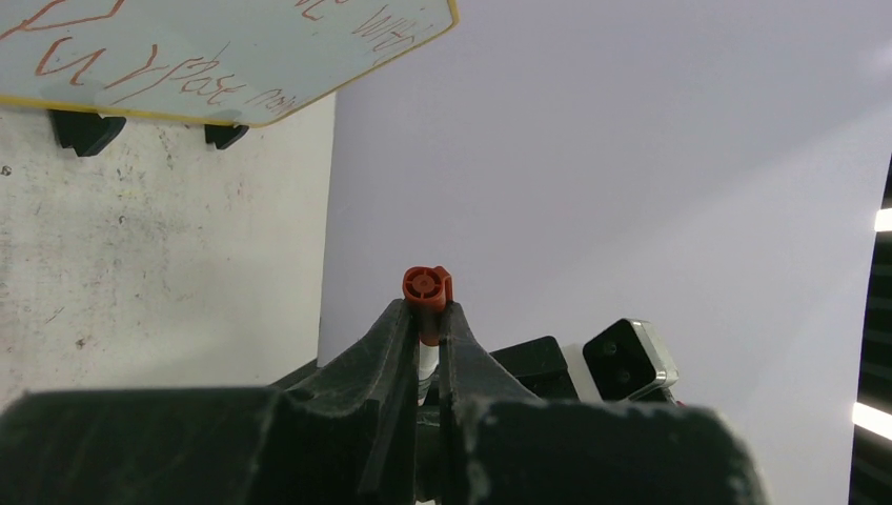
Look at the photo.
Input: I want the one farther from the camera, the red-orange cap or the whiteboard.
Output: whiteboard
